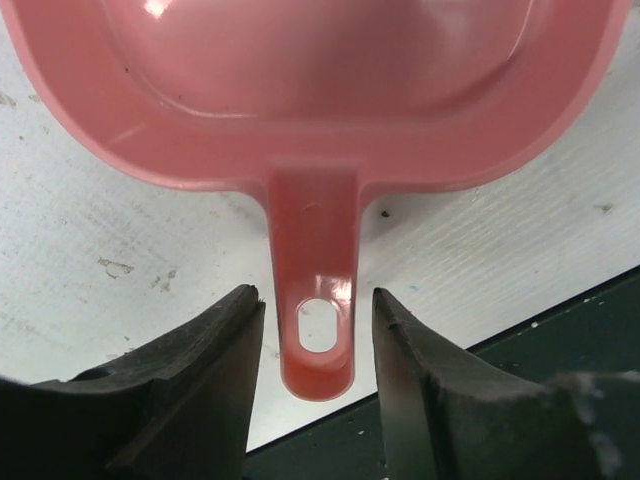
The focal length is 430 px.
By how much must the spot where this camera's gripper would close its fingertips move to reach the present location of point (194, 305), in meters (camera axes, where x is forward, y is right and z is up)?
(0.050, -0.055, -0.011)

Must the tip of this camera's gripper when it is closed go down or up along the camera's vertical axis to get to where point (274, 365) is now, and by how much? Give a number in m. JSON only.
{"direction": "down", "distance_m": 0.047}

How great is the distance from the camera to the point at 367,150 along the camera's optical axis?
0.420 ft

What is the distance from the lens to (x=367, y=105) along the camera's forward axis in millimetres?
134

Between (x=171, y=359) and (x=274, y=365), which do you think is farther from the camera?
(x=274, y=365)

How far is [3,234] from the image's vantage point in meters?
0.177

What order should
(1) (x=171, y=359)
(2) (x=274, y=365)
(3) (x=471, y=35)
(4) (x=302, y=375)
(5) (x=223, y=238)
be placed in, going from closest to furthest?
(1) (x=171, y=359) < (3) (x=471, y=35) < (4) (x=302, y=375) < (5) (x=223, y=238) < (2) (x=274, y=365)

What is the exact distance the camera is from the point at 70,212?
16.9 cm

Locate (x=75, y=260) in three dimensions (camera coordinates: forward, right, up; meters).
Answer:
(0.185, -0.104, -0.009)

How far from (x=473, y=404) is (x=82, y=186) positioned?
6.33 inches

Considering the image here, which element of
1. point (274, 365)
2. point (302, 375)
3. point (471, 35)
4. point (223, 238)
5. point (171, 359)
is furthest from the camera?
point (274, 365)

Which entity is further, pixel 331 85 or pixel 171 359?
pixel 331 85

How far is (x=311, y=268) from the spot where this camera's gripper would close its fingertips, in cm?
2.4

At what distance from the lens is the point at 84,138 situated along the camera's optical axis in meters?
0.114

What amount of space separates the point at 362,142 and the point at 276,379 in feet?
0.499

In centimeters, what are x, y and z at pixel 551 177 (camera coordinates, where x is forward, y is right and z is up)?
(14.9, 8.1, 2.2)

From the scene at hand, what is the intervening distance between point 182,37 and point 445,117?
0.081 m

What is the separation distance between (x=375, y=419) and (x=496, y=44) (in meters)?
0.212

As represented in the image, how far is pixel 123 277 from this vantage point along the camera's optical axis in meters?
0.190

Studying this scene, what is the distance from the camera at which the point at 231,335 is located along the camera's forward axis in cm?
10.9

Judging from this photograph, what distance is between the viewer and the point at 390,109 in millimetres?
134

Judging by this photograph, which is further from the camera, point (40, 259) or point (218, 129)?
point (40, 259)

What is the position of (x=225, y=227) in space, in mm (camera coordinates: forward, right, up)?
(170, -37, 5)

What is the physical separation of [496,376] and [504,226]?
0.101 m

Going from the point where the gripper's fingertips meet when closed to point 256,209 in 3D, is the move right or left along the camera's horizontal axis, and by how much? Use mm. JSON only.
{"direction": "left", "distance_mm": 22}

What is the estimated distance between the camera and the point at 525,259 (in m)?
0.173

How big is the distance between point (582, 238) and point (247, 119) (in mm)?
133
